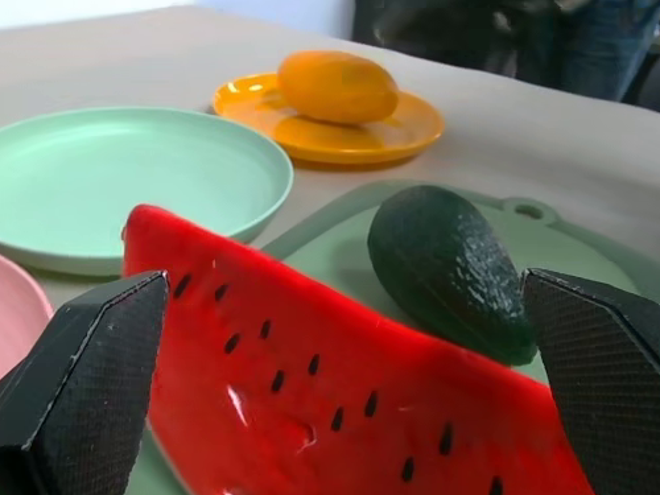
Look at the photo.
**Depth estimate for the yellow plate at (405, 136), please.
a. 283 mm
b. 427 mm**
b

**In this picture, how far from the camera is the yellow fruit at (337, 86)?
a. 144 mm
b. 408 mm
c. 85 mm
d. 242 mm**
b

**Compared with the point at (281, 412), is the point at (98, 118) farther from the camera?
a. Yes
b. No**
a

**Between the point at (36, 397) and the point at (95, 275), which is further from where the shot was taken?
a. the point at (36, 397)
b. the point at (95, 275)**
b

